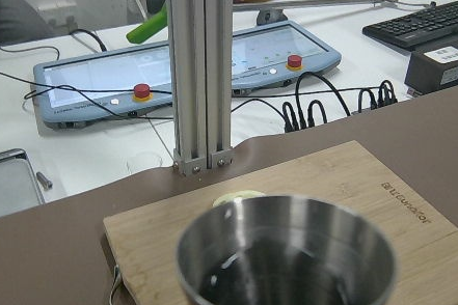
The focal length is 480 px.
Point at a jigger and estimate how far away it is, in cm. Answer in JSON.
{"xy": [288, 276], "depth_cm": 22.7}
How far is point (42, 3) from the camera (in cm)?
226.3
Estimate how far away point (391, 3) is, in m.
1.353
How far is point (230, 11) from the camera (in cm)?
48.8
